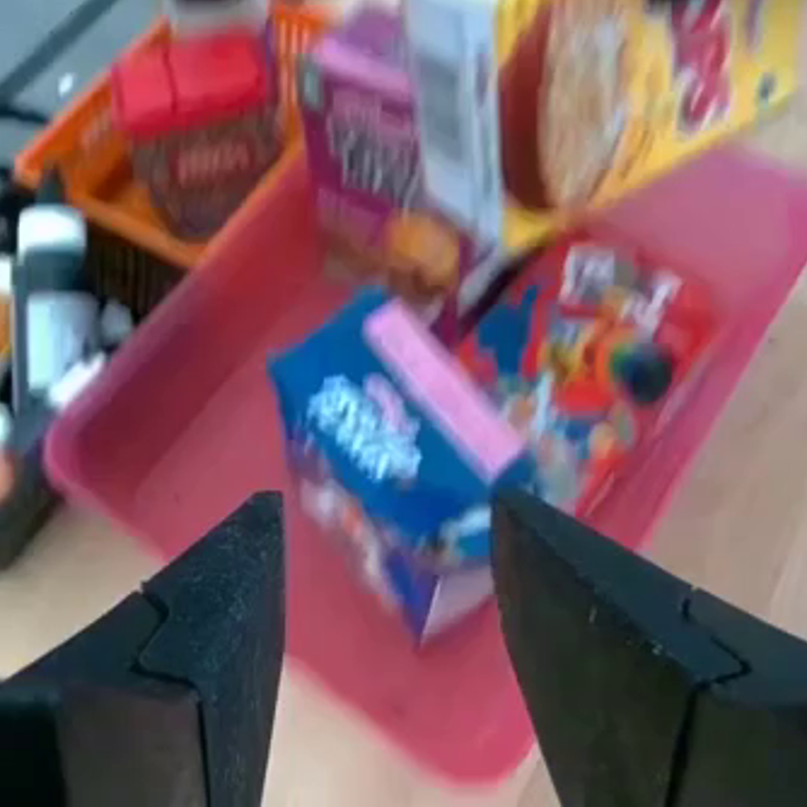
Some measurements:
Input: left/right distance from the fingertips to the orange basket seen at <80, 143>
(Unit: mm) Just the number. Use signs: + is right.
Output: -120
Input: L/R offset to the yellow carton seen at <585, 80> from the tips in mm? Just the number. Positive means right.
Output: 59
Input: Can you confirm the jaws are lined up with the pink tray seen at <167, 440> to within 50mm?
Output: Nope
Input: How far does the packet seen at <404, 445> sit from the gripper fingertips in mm? Just the number.
Output: 92
Input: How far forward of the tool tip is the pink tray seen at <167, 440>, along the tool axis in mm? Just the number.
Output: 206
